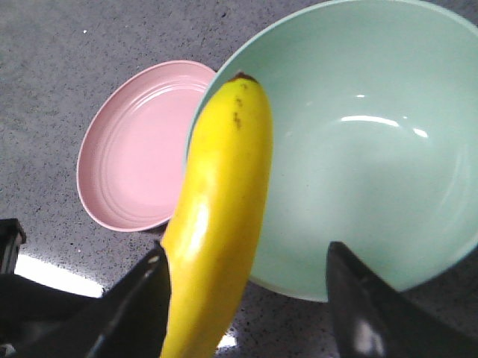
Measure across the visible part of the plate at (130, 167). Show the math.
True span ≈ 20.0 cm
Opposite edges: (112, 229), (161, 63)
Apparent span = √((161 − 112)² + (229 − 63)²) = 173 px
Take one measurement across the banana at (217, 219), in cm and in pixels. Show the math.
True span ≈ 4.2 cm
Opposite edges: (176, 209), (260, 230)
Apparent span = √((260 − 176)² + (230 − 209)²) = 87 px
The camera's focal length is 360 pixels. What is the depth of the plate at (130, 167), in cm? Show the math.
Depth = focal length × true span ÷ apparent span = 360 × 20.0 ÷ 173 = 41.6 cm
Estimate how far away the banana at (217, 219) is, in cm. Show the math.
Depth = focal length × true span ÷ apparent span = 360 × 4.2 ÷ 87 = 17.4 cm
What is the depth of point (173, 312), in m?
0.162
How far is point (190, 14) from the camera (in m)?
0.500
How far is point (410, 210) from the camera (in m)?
0.256
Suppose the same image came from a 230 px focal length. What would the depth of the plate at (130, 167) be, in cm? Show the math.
Depth = focal length × true span ÷ apparent span = 230 × 20.0 ÷ 173 = 26.6 cm
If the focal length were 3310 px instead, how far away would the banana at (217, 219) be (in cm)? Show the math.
Depth = focal length × true span ÷ apparent span = 3310 × 4.2 ÷ 87 = 159.8 cm
